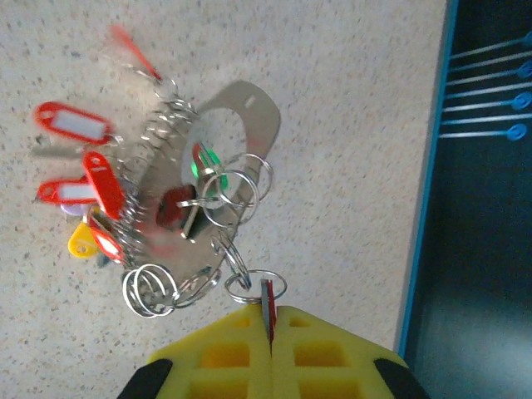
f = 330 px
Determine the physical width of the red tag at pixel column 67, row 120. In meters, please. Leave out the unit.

0.021

